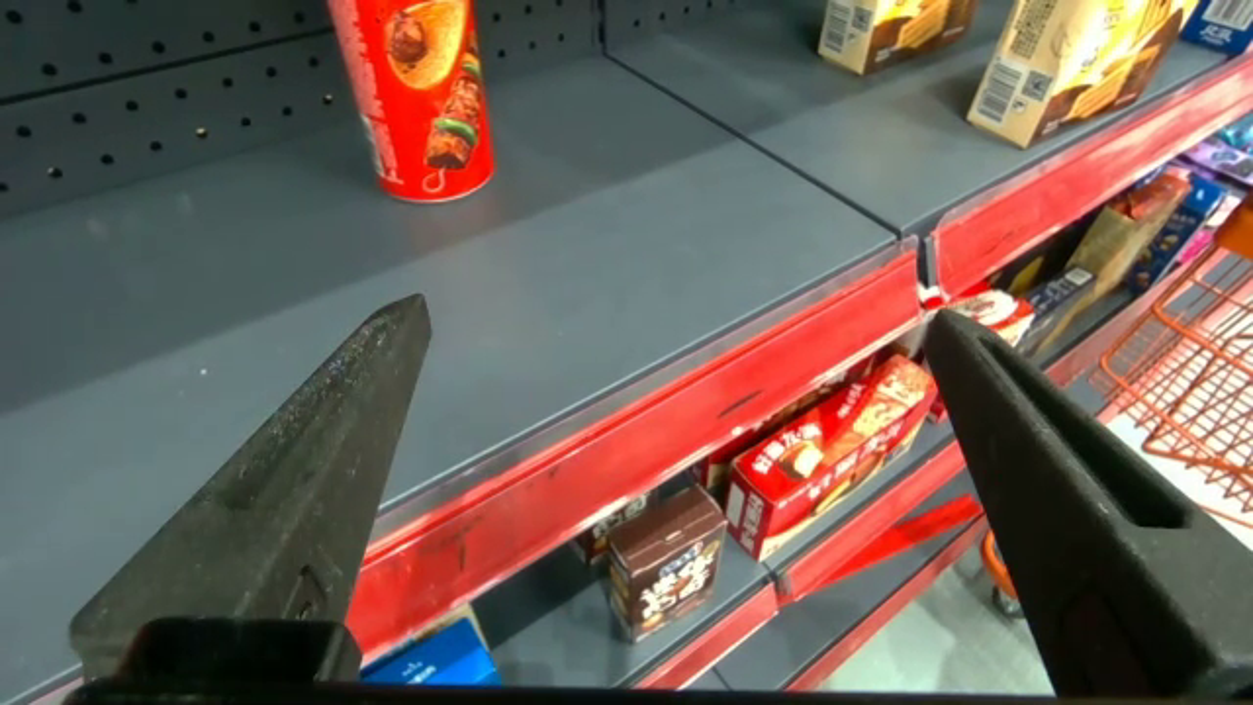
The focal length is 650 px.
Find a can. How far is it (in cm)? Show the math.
Location: (406, 38)
Endpoints: (356, 105), (484, 86)
Size in the image = sqrt((484 - 356)^2 + (105 - 86)^2) = 129 px
Physical size ≈ 6.2 cm
Distance from the camera = focal length * physical size / size in the image = 650 * 6.2 / 129 = 31.2 cm
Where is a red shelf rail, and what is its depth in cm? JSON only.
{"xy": [1003, 224], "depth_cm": 35.8}
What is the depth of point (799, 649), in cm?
92.3
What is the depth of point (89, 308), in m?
0.30
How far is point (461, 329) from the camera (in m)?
0.28
